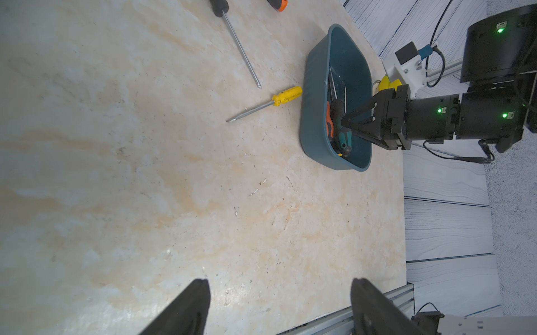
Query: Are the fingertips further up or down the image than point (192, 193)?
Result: Down.
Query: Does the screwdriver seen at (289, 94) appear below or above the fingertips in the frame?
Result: Above.
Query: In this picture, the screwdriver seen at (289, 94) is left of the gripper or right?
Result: Right!
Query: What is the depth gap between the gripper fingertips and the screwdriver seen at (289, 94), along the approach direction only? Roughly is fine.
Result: Approx. 0.28 metres.
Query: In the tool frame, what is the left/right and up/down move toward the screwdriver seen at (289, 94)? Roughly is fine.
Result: Right: 0.03 metres, up: 0.06 metres.
